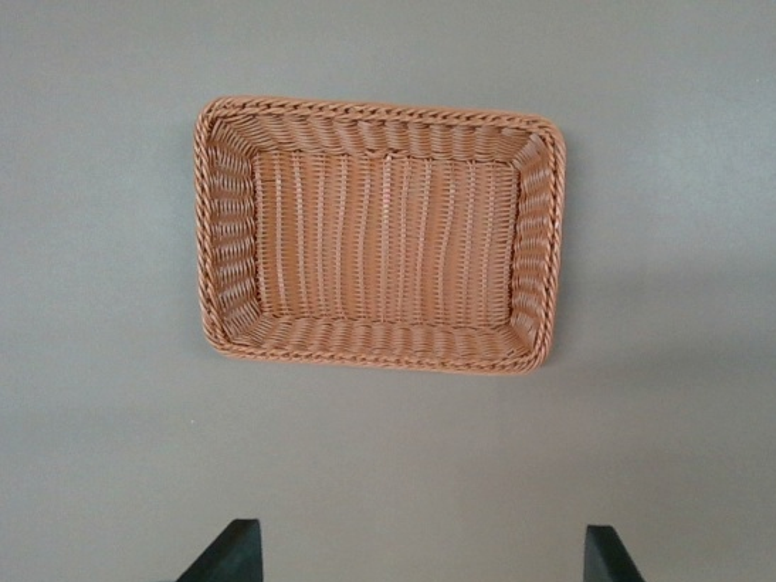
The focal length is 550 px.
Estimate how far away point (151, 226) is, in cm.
57.8
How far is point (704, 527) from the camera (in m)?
0.648
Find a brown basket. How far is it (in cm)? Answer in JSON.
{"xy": [376, 234], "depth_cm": 58.0}
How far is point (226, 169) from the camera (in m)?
0.540
